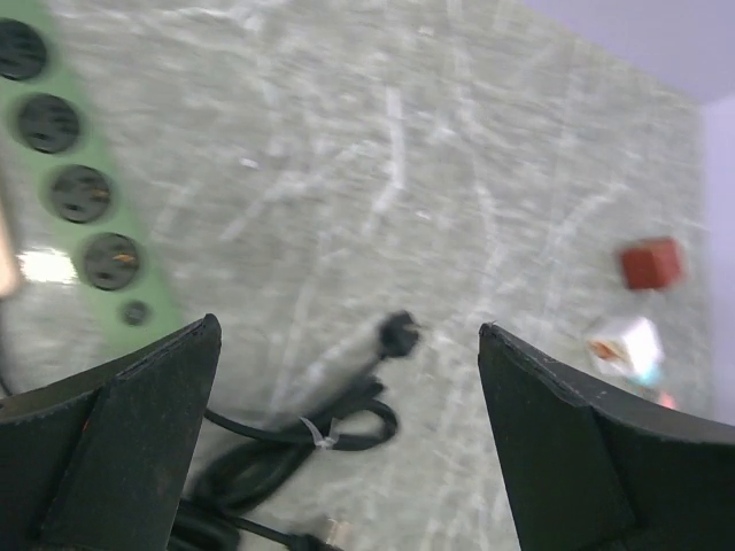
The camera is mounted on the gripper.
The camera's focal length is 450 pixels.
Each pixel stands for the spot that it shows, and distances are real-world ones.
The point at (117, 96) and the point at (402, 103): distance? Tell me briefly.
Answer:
It comes to 25.3 centimetres.
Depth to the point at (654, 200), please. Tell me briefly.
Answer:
The point at (654, 200) sits about 68.5 centimetres away.
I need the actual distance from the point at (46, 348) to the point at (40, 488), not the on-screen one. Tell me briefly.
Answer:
Looks like 26.3 centimetres.
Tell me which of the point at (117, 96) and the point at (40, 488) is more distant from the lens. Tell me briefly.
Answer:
the point at (117, 96)
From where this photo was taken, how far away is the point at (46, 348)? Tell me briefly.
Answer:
28.3 centimetres or so.
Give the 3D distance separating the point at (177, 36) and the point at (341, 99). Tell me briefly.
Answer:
It comes to 14.2 centimetres.
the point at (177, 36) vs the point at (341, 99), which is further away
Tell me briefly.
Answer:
I'd go with the point at (341, 99).
